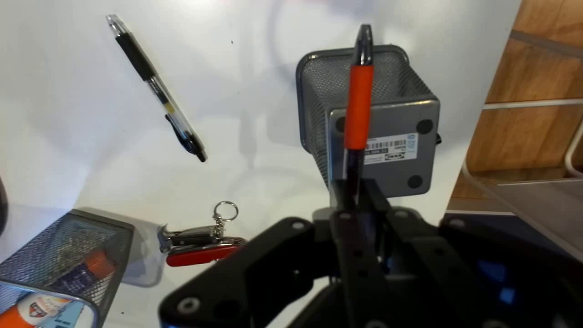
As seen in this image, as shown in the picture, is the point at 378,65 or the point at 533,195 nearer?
the point at 378,65

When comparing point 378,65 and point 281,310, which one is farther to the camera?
point 378,65

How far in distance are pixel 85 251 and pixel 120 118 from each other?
12.8 cm

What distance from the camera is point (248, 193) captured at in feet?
1.16

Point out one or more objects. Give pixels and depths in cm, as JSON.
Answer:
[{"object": "holder", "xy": [401, 114], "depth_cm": 19.9}, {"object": "black pen", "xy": [139, 57], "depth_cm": 27.8}, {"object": "red pen", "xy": [358, 107], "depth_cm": 14.8}]

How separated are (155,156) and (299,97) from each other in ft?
0.50

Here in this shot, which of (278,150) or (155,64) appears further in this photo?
(278,150)

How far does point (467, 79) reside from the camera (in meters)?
0.30

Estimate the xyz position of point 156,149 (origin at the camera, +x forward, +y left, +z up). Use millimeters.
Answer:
(327, 135, 17)

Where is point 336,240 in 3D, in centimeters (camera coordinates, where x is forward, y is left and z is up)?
(10.6, -1.3, -2.3)

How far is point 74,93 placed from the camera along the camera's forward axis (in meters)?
0.30

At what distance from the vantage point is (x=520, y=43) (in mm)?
1005

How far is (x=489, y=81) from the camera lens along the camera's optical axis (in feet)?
0.99

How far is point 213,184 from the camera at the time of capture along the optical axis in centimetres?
34.8

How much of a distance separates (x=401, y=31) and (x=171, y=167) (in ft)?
0.82

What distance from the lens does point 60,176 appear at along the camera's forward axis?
0.34m

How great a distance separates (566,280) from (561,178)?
142.2cm

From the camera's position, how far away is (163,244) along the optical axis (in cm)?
37.2
